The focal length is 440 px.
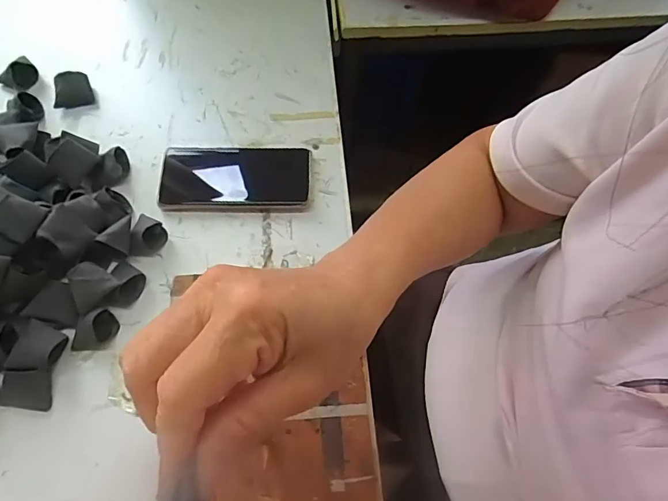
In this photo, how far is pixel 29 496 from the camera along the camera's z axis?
361mm

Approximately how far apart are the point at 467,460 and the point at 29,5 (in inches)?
29.12

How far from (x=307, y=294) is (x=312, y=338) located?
17mm

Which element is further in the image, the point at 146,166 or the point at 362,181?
the point at 362,181

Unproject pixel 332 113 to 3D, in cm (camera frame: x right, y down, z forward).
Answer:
(-0.2, -16.5, 52.7)

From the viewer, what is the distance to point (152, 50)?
1.813 feet

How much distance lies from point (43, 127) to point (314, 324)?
1.602ft

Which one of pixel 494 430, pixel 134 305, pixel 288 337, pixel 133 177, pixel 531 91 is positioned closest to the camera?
pixel 288 337

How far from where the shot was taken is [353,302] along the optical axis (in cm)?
18.8

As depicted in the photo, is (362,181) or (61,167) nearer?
(61,167)

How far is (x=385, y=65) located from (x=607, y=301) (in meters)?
0.675

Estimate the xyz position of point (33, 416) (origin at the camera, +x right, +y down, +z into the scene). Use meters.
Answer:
(-0.266, 0.147, 0.386)

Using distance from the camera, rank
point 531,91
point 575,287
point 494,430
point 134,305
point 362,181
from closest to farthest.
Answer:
point 575,287 < point 494,430 < point 134,305 < point 531,91 < point 362,181

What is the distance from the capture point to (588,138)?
0.248m

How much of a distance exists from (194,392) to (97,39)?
577 mm

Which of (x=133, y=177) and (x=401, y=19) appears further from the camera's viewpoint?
(x=401, y=19)

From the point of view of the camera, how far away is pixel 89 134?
0.500m

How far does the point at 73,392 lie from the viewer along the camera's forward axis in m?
0.395

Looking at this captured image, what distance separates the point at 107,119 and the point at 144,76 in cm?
7.6

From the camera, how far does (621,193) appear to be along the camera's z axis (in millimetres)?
235

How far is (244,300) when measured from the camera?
15.1 centimetres

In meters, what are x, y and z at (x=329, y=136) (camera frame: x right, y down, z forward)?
(-0.006, -0.134, 0.512)

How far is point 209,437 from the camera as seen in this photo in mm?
159
